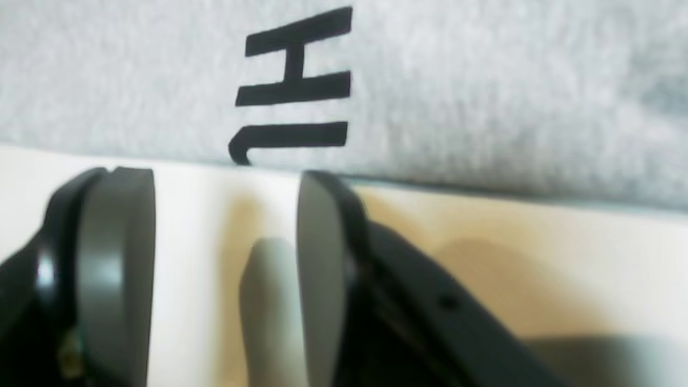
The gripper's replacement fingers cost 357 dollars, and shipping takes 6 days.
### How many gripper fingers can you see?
There are two gripper fingers in view.

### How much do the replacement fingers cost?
The replacement fingers cost 357 dollars.

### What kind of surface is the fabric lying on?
A plain, pale cream surface.

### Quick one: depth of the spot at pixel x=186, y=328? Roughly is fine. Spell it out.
Eighteen centimetres

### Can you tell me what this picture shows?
Two dark gripper fingers are held over a pale surface, in front of a grey piece of fabric with black lettering printed on it.

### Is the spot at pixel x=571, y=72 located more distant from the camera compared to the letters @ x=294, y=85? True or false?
False

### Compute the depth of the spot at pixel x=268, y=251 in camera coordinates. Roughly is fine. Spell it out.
Sixteen centimetres

